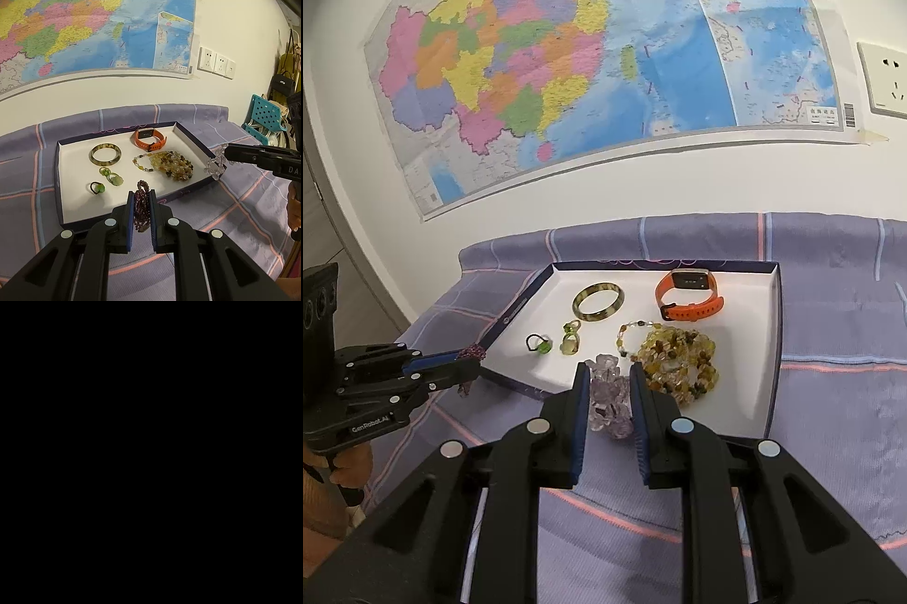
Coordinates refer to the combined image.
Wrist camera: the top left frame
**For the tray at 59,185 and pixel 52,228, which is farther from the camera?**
The tray at 59,185.

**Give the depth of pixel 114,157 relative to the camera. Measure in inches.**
10.8 in.

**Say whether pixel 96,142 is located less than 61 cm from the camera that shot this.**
Yes.

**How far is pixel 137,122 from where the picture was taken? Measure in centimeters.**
40.5 cm.

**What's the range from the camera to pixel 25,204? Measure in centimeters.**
15.2 cm.

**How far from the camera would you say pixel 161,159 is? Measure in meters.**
0.276 m.

